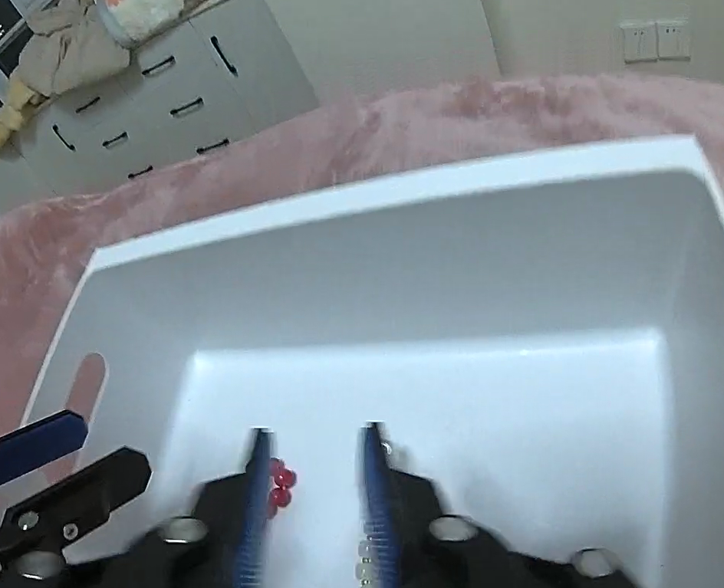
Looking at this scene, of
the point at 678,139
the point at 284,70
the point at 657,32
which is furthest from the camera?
the point at 284,70

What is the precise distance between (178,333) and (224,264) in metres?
0.094

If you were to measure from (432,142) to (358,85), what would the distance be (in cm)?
66.1

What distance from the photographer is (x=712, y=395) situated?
11.9 centimetres

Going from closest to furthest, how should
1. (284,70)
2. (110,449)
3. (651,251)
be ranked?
1. (651,251)
2. (110,449)
3. (284,70)

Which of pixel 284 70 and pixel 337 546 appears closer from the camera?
pixel 337 546

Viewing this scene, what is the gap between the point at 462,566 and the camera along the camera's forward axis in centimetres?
6.9

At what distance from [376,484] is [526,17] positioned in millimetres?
982

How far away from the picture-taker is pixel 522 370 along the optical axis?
0.678ft

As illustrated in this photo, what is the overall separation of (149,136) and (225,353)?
1.441 meters

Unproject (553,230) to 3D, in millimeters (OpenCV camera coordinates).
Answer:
(66, -22, 152)

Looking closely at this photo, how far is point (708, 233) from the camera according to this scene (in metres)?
0.115

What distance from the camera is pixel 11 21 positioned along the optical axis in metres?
1.587

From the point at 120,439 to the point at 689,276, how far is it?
288mm

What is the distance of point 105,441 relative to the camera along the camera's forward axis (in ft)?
0.740

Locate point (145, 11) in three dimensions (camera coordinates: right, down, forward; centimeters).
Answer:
(-57.3, -79.6, 103.2)

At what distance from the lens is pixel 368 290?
0.657 feet

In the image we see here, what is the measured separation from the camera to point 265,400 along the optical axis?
0.837ft

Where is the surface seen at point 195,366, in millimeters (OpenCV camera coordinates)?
(-108, 47, 292)

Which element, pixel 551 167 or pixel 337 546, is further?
pixel 337 546

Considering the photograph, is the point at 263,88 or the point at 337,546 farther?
the point at 263,88

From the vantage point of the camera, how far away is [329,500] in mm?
207

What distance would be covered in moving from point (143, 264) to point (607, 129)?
29.2cm
